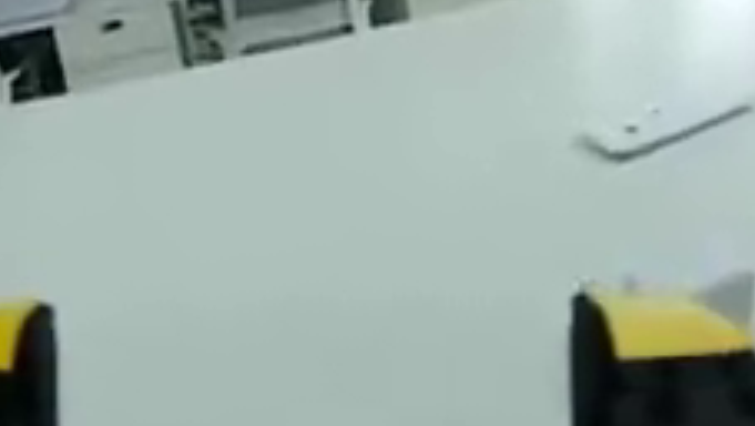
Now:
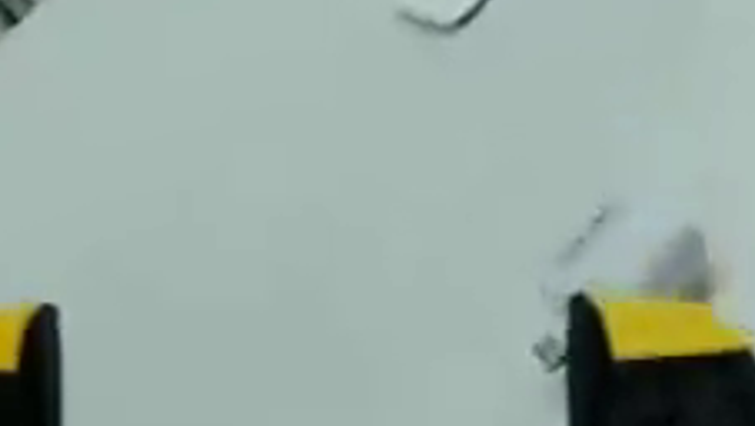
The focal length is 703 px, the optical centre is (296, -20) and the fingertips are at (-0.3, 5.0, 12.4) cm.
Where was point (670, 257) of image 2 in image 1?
[714, 290]
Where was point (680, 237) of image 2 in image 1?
[732, 278]
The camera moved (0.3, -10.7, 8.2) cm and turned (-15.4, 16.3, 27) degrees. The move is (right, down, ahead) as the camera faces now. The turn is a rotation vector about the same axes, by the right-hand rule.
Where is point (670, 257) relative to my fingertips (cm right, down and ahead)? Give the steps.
In image 1: (714, 290)
Lens distortion: too large to triangulate
Depth by eye ≈ 18.6 cm
Right of the camera ≈ 11.8 cm
Down from the camera ≈ 8.7 cm
From the fingertips = (right, down, depth) − fingertips = (11.8, 8.7, 18.6) − (-0.3, 5.0, 12.4) = (12.1, 3.7, 6.2) cm
Between the fingers? no
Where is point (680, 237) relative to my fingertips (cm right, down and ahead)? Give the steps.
In image 1: (732, 278)
Lens distortion: too large to triangulate
Depth by eye ≈ 18.6 cm
Right of the camera ≈ 12.0 cm
Down from the camera ≈ 8.1 cm
From the fingertips = (right, down, depth) − fingertips = (12.0, 8.1, 18.6) − (-0.3, 5.0, 12.4) = (12.3, 3.1, 6.2) cm
Between the fingers? no
